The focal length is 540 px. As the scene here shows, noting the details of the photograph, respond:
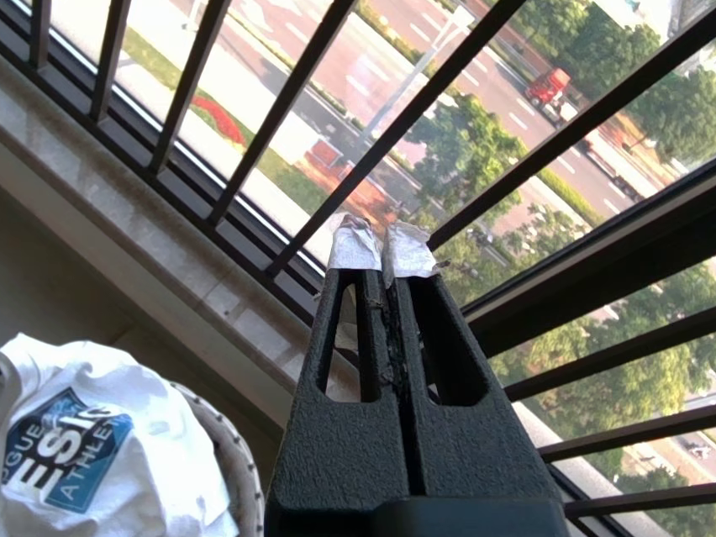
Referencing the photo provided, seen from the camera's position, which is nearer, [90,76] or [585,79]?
[585,79]

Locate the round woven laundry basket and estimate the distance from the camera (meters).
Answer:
[234, 466], 0.659 meters

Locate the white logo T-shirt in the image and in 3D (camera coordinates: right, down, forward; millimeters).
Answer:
(78, 449), at (-279, 182, 539)

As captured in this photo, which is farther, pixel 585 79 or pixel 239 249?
pixel 239 249

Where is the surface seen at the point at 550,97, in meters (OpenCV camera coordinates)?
(0.170, -0.149, 0.481)

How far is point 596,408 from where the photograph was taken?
2.386 ft

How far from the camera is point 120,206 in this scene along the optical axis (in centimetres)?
74.2

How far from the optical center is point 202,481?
1.976 ft

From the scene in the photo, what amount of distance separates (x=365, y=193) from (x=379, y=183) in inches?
1.02

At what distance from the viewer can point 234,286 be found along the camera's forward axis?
770mm

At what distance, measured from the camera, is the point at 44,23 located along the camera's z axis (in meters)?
0.651

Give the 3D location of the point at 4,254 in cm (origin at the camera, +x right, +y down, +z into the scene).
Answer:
(-55.9, -2.2, 84.5)

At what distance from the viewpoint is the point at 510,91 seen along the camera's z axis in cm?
49.0

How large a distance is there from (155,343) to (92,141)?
0.336 meters

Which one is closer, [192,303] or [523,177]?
[523,177]

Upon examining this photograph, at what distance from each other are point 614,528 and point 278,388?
0.559 m

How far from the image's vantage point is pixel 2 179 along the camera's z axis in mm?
773

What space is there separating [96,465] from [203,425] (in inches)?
5.67

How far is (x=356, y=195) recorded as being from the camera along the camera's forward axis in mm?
645
